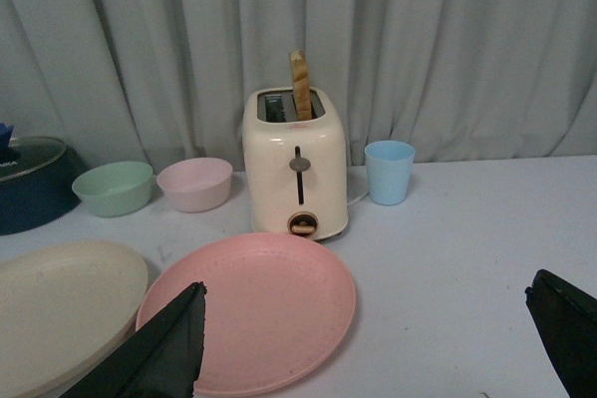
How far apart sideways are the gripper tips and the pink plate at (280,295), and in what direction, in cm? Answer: 5.4 cm left.
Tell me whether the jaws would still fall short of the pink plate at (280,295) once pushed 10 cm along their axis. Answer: Yes.
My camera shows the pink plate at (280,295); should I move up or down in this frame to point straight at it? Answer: Down.
